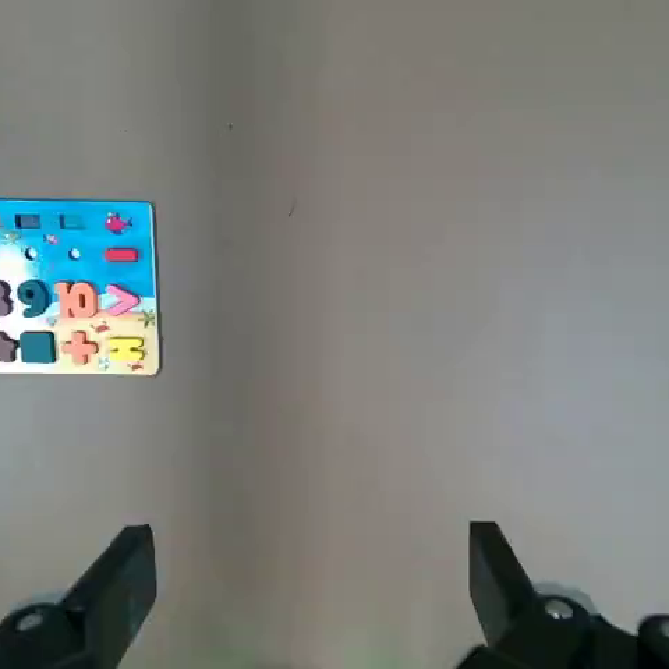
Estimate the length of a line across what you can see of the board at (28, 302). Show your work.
Physical span ≈ 17.7 cm
Edges: (27, 371), (30, 199)
Apparent span = √((30 − 27)² + (371 − 199)²) = 172 px
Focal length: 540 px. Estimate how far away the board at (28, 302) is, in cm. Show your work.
Distance from the camera = focal length × physical span / apparent span = 540 × 17.7 / 172 = 55.6 cm
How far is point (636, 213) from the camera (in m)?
0.539
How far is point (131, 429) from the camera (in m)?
0.583
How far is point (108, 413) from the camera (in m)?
0.579
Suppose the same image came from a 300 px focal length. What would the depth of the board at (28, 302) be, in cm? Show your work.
Distance from the camera = focal length × physical span / apparent span = 300 × 17.7 / 172 = 30.9 cm
